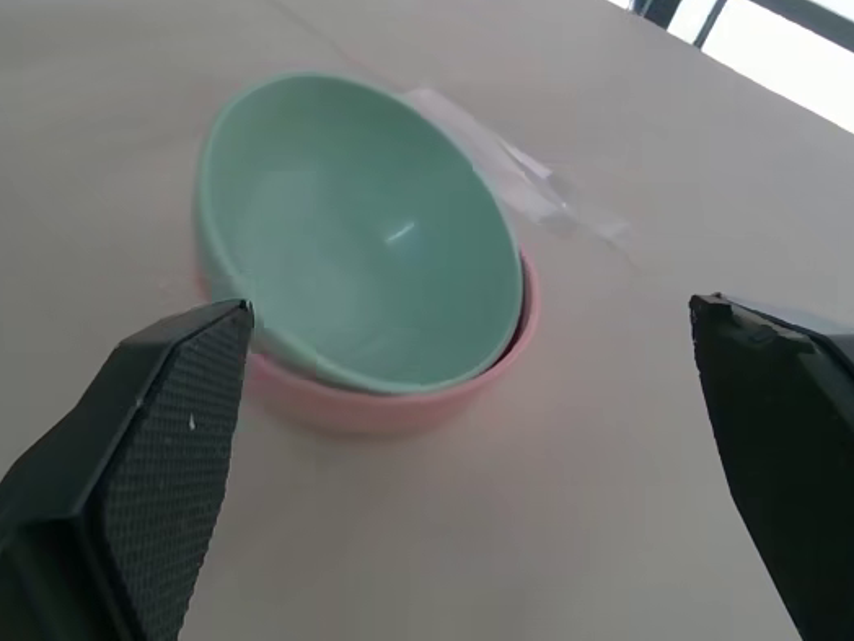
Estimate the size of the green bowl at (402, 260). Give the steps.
Actual span ≈ 13.1 cm
Edges: (201, 160), (518, 319)
Span in pixels = √((518 - 201)² + (319 - 160)²) = 355 px
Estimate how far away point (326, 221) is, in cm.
28.3
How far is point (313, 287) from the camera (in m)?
0.269
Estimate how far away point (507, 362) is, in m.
0.246
